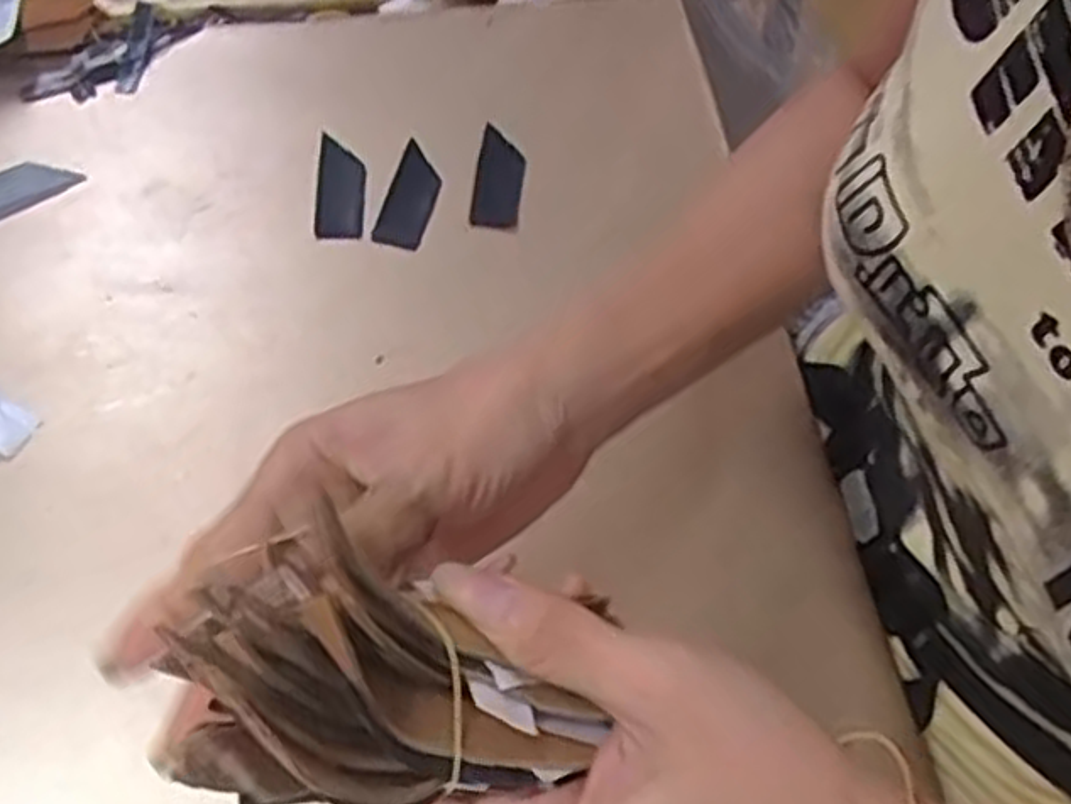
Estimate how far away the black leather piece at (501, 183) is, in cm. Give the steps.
Endpoints: (494, 125), (478, 227)
Actual size ≈ 5.1 cm
Size in the image = √((494 − 478)² + (227 − 125)²) = 103 px
Focal length ≈ 1090 px
Distance = focal length × actual size ÷ size in the image = 1090 × 5.1 ÷ 103 = 54.0 cm
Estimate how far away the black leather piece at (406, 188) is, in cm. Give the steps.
Endpoints: (415, 141), (375, 242)
Actual size ≈ 5.3 cm
Size in the image = √((415 − 375)² + (242 − 141)²) = 109 px
Distance = focal length × actual size ÷ size in the image = 1090 × 5.3 ÷ 109 = 53.0 cm
